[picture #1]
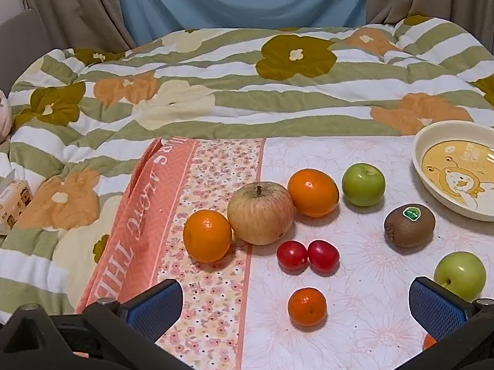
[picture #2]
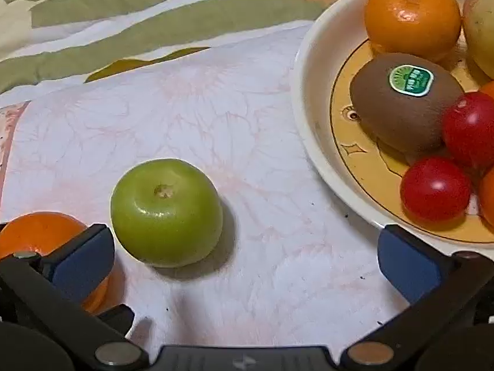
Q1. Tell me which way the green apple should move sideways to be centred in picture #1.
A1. left

